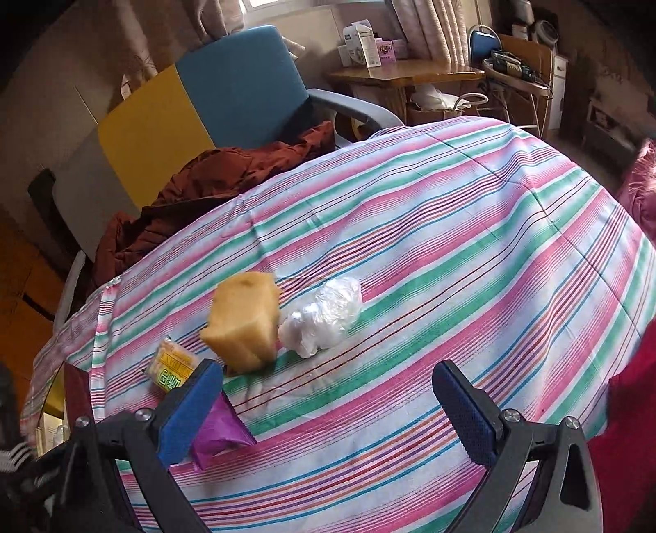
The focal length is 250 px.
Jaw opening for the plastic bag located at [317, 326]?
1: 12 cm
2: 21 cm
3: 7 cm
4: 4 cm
4
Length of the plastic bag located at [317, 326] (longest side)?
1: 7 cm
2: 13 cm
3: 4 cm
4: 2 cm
1
